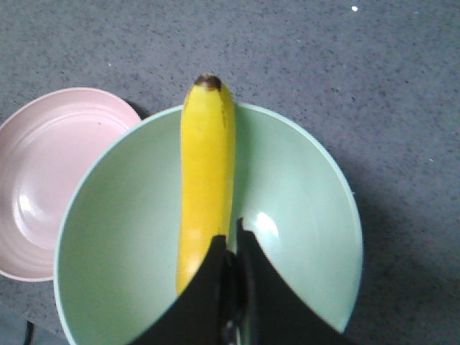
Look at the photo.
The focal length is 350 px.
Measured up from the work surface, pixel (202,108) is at 12.5 cm.
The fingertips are 19.6 cm off the work surface.
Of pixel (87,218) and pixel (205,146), pixel (87,218) is lower.
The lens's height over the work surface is 31.4 cm.
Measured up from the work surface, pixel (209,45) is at 0.0 cm.
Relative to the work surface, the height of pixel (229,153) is 9.9 cm.
